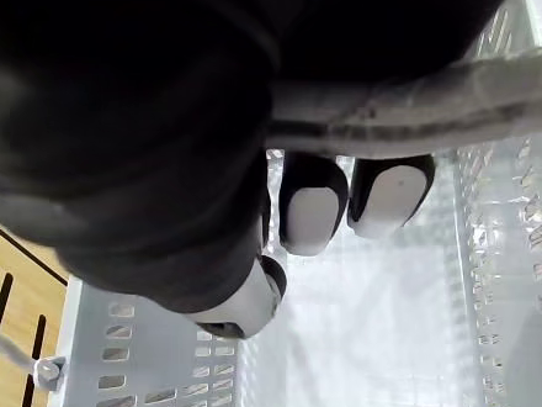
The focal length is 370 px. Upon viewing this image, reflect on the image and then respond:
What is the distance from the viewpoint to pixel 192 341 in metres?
0.29

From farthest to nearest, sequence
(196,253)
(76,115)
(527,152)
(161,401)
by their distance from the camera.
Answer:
1. (161,401)
2. (527,152)
3. (196,253)
4. (76,115)

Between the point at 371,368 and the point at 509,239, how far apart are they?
0.586 feet

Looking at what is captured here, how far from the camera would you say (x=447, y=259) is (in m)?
0.34

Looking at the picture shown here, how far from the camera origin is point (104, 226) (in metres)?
0.06

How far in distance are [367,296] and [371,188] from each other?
0.28 metres

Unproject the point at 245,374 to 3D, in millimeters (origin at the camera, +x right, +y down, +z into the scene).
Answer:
(-24, 166, 347)

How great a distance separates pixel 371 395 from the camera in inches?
12.49

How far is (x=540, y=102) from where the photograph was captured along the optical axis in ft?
0.20

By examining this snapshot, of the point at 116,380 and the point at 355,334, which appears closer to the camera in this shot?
the point at 116,380

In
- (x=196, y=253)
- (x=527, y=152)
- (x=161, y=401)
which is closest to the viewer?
(x=196, y=253)

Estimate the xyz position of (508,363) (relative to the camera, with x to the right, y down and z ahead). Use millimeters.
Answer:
(136, 92, 220)

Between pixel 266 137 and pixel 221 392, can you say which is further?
pixel 221 392

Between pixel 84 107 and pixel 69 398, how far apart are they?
0.730 ft

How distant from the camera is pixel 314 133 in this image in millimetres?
72

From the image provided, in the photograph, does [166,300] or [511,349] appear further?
[511,349]

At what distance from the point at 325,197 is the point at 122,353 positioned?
208mm

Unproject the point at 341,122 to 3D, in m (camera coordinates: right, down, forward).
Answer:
(0.013, -0.014, 0.070)

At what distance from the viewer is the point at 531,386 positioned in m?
0.18

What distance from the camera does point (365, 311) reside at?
34.2cm

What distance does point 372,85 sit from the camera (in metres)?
0.07

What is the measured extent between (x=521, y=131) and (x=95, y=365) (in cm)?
24.3
